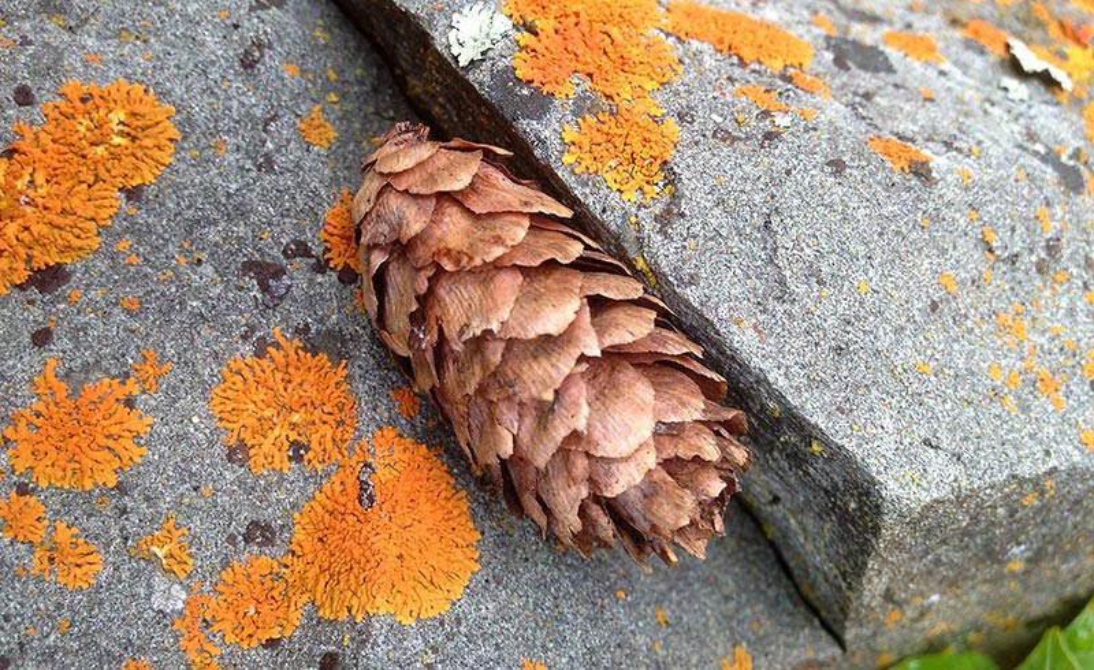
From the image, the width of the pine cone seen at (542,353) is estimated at 21mm.
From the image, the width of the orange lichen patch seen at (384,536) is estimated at 19mm.
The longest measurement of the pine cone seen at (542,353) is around 47mm.
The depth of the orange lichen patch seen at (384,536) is 119mm.
